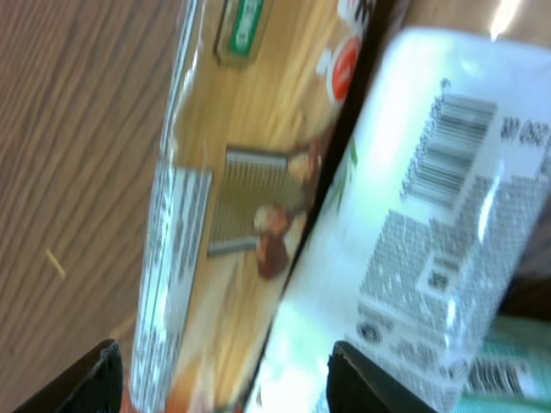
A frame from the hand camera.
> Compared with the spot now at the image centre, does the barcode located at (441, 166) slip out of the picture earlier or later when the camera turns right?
Later
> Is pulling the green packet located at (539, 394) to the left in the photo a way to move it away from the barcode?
No
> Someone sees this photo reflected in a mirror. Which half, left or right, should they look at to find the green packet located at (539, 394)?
Left
